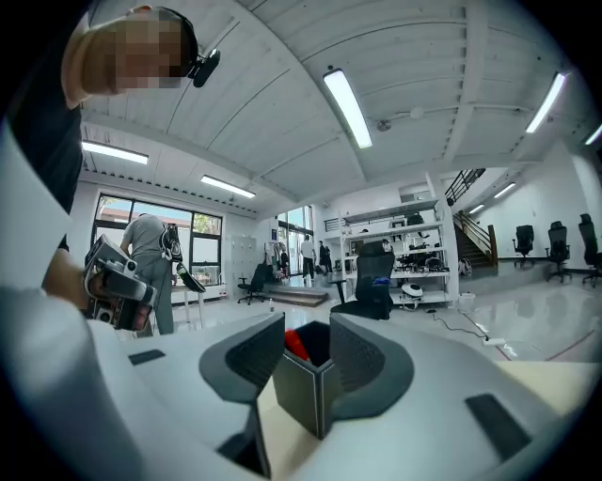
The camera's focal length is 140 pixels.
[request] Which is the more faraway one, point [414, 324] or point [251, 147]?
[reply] Point [251, 147]
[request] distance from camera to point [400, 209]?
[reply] 2.28 m
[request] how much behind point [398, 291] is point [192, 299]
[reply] 0.51 m
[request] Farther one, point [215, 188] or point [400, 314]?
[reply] Point [215, 188]
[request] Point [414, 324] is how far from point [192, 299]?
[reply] 4.51 m
